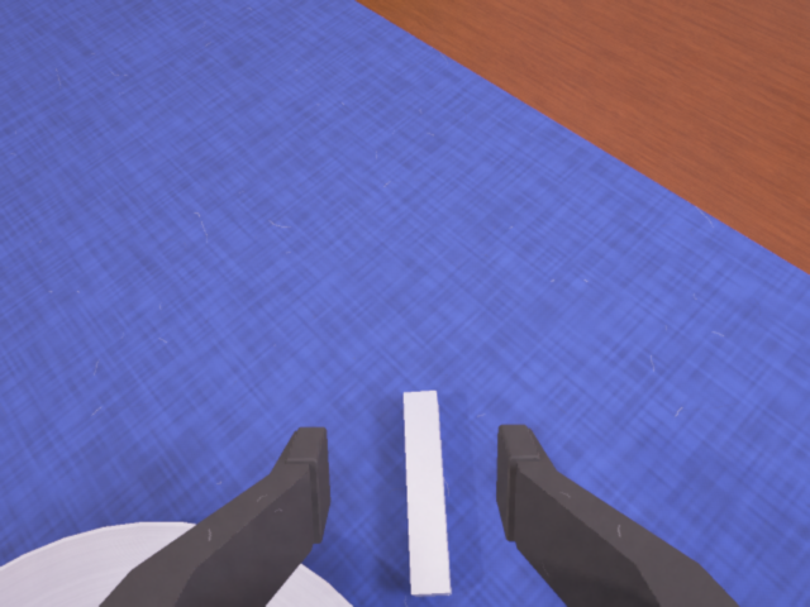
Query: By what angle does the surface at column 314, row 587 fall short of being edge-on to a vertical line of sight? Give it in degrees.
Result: 43
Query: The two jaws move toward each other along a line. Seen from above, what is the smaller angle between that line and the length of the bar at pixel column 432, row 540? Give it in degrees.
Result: 88
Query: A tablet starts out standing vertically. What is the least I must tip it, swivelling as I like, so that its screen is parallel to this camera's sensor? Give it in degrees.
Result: 60
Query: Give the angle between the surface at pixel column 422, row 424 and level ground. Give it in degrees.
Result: 0
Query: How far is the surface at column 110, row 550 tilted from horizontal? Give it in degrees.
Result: 41
